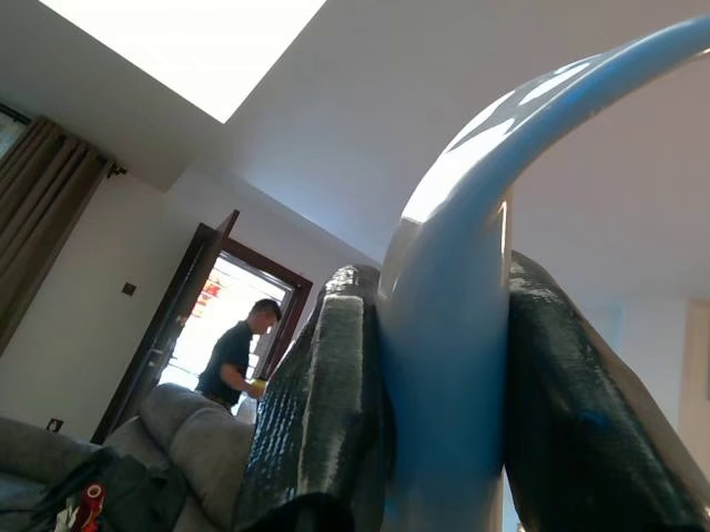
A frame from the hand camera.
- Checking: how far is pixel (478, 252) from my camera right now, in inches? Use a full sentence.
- From the lens, pixel (478, 252) is about 2.5 in away.
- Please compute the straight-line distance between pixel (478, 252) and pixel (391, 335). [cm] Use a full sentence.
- Measured in 3D, the distance from pixel (478, 252) to pixel (391, 335) is 1.8 cm.
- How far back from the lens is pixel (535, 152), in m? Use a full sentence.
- Pixel (535, 152) is at a depth of 0.062 m.
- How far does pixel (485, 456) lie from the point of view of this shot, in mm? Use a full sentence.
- Measured from the camera, pixel (485, 456) is 69 mm away.
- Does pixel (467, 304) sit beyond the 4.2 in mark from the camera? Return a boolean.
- false
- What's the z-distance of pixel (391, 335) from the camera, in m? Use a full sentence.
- Relative to the camera, pixel (391, 335) sits at a depth of 0.068 m.
